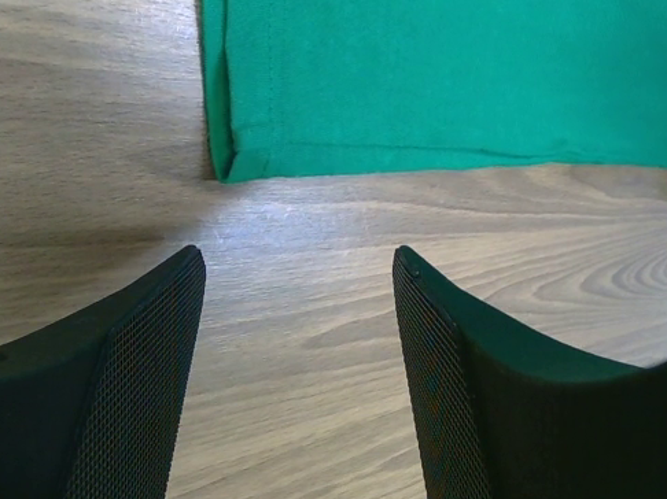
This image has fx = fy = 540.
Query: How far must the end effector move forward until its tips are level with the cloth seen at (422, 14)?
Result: 9.4 centimeters
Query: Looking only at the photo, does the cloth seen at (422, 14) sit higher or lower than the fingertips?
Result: Higher
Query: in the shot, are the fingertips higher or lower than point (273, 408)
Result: Higher
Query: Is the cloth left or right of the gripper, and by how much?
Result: Right by 4.4 centimeters
